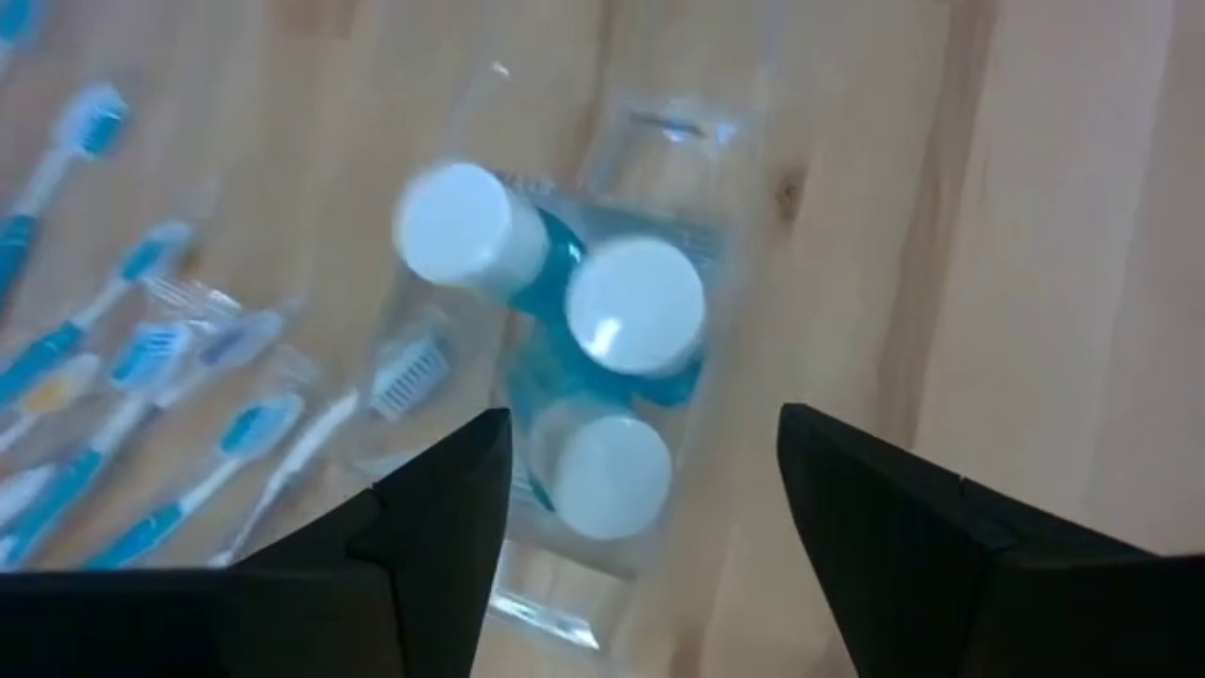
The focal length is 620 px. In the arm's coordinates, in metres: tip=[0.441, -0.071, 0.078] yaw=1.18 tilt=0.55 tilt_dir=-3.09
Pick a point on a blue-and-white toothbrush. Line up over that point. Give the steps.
Blue-and-white toothbrush: pixel (95, 113)
Going straight down, the gripper lands at: (702, 428)
Offset right in the image ≈ -0.250 m
Offset up in the image ≈ 0.129 m
Image right, in the arm's axes = (cos(yaw), sin(yaw)) = (cos(1.18), sin(1.18)) = (0.381, 0.925)
Image up, in the arm's axes = (-sin(yaw), cos(yaw)) = (-0.925, 0.381)
Move = offset right × image right + offset up × image up = -0.250 × (0.381, 0.925) + 0.129 × (-0.925, 0.381) = (-0.215, -0.182) m
New position = tip + move = (0.441, -0.071) + (-0.215, -0.182) = (0.226, -0.253) m
Distance to move = √((-0.215)² + (-0.182)²) = 0.282 m
Lined up before moving (within 0.02 m)? 0.282 ≥ 0.02, so no
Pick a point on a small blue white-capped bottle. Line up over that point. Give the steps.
Small blue white-capped bottle: pixel (479, 242)
Going straight down, the gripper lands at: (702, 428)
Offset right in the image ≈ -0.032 m
Offset up in the image ≈ 0.036 m
Image right, in the arm's axes = (cos(yaw), sin(yaw)) = (cos(1.18), sin(1.18)) = (0.381, 0.925)
Image up, in the arm's axes = (-sin(yaw), cos(yaw)) = (-0.925, 0.381)
Move = offset right × image right + offset up × image up = -0.032 × (0.381, 0.925) + 0.036 × (-0.925, 0.381) = (-0.045, -0.016) m
New position = tip + move = (0.441, -0.071) + (-0.045, -0.016) = (0.396, -0.087) m
Distance to move = √((-0.045)² + (-0.016)²) = 0.048 m
Lined up before moving (within 0.02 m)? 0.048 ≥ 0.02, so no
